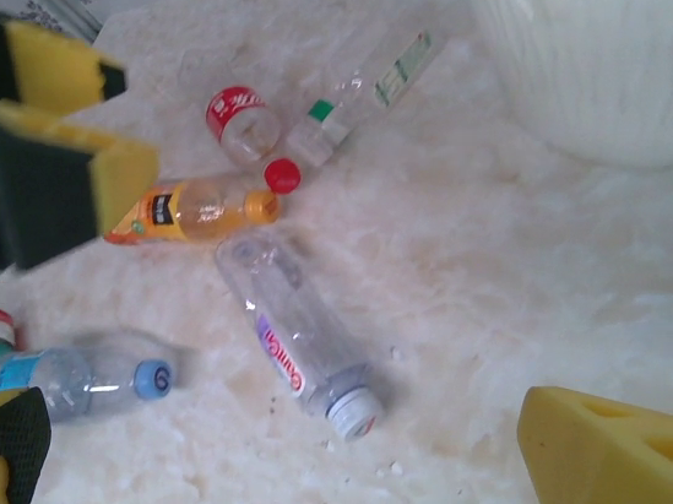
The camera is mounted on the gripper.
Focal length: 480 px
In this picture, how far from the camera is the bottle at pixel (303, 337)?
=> ~33.2 centimeters.
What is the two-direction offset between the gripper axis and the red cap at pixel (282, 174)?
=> Right by 0.2 centimeters / down by 6.6 centimeters.
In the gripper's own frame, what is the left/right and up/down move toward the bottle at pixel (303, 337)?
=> Right by 1.6 centimeters / down by 13.9 centimeters.
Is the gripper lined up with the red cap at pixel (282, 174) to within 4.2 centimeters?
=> No.
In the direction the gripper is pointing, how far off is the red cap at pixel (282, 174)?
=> ~32.6 centimeters.
